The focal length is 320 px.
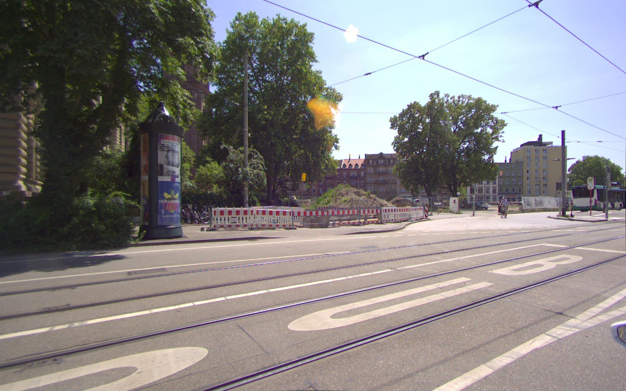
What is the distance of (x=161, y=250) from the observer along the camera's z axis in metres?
9.61

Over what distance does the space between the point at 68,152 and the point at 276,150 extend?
19.2 metres

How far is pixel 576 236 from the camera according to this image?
12703 mm

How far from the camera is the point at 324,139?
32.8 meters

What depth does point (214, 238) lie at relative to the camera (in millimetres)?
12694

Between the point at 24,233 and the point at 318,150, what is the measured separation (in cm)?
3088

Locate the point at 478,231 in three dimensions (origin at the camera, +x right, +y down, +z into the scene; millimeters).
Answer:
(7582, 1495, 14943)

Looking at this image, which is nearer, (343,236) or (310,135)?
(343,236)

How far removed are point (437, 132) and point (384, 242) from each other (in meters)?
48.4

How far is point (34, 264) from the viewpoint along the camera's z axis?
740 centimetres

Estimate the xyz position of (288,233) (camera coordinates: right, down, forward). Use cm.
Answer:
(-123, 158, 1476)

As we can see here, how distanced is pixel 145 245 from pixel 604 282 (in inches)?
480

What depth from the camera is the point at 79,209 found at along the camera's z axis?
10.9m

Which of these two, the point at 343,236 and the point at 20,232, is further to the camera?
the point at 343,236

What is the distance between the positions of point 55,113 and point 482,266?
43.8 feet

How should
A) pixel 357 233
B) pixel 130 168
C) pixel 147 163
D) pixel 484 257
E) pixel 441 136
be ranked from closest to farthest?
pixel 484 257, pixel 147 163, pixel 357 233, pixel 130 168, pixel 441 136

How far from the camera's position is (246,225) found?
1896 centimetres

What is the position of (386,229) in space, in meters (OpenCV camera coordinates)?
(3.70, 1.60, 16.61)

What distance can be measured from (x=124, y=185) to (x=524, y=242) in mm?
20572

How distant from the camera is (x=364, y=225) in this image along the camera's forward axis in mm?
18745

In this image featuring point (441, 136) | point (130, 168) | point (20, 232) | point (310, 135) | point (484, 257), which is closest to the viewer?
point (484, 257)

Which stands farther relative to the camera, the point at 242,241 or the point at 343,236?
the point at 343,236

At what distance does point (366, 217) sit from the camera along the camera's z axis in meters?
25.6
